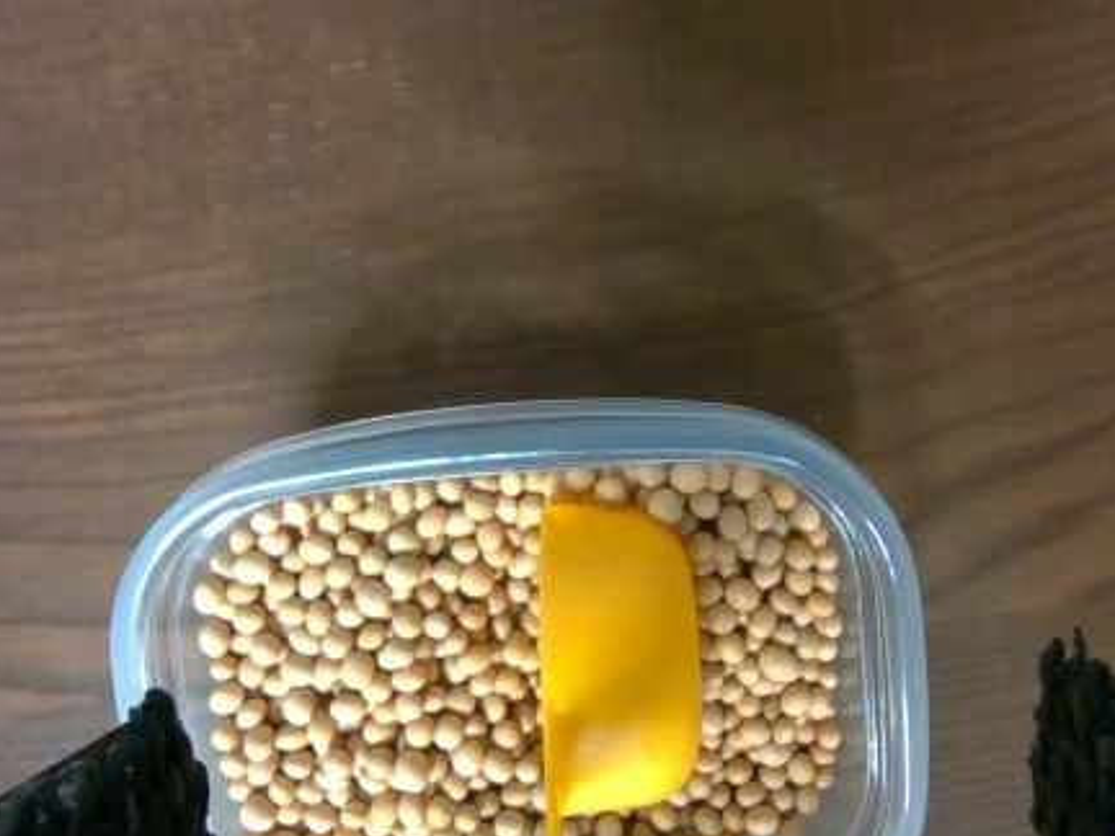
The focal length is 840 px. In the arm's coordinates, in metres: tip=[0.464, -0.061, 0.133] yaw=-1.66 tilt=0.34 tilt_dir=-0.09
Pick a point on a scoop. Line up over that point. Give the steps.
Scoop: pixel (618, 599)
Where the gripper would land: (591, 605)
Offset right in the image: about 0.005 m
Offset up in the image: about 0.000 m
Image right, in the arm's axes = (cos(yaw), sin(yaw)) = (cos(-1.66), sin(-1.66)) = (-0.089, -0.996)
Image up, in the arm's axes = (-sin(yaw), cos(yaw)) = (0.996, -0.089)
Move = offset right * image right + offset up * image up = 0.005 * (-0.089, -0.996) + 0.000 * (0.996, -0.089) = (0.000, -0.005) m
New position = tip + move = (0.464, -0.061) + (0.000, -0.005) = (0.464, -0.066) m
Length of the move = sqrt(0.000^2 + (-0.005)^2) = 0.005 m
Already lined up (within 0.02 m)? 0.005 < 0.02, so yes
